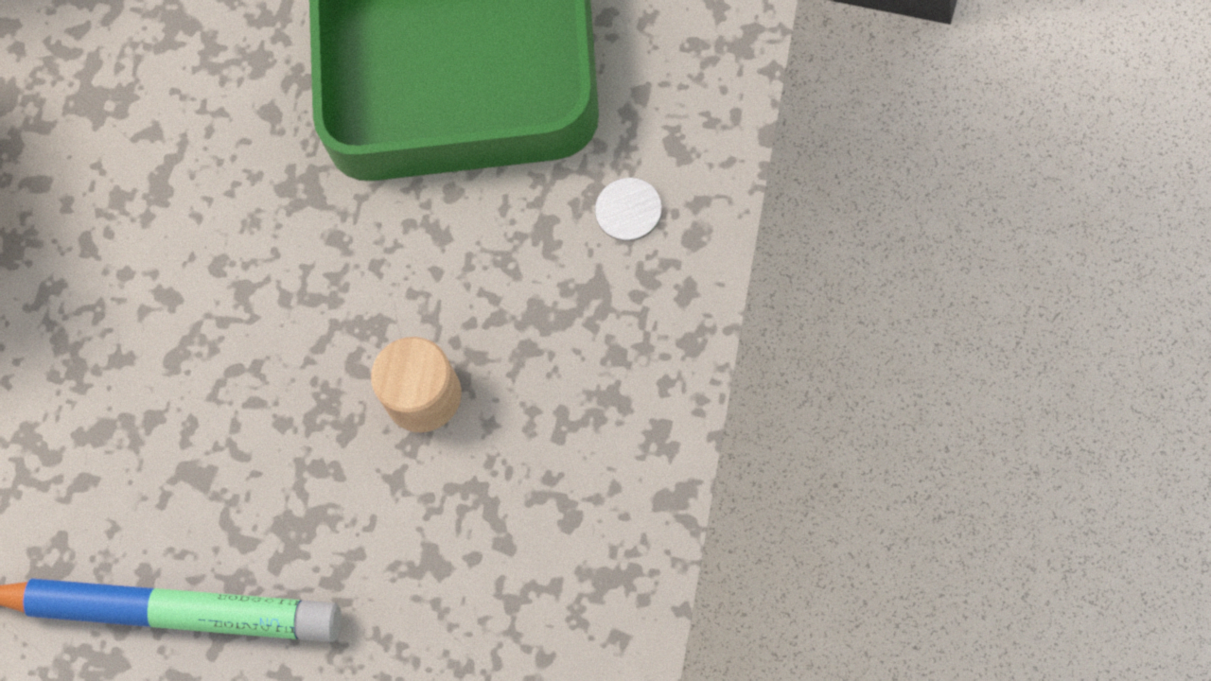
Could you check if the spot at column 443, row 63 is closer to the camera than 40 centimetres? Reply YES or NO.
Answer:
NO
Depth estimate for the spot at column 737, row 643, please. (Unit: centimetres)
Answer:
169.5
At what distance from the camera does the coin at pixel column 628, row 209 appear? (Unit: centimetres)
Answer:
97.3
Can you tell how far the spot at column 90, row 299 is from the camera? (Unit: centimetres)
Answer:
99.0
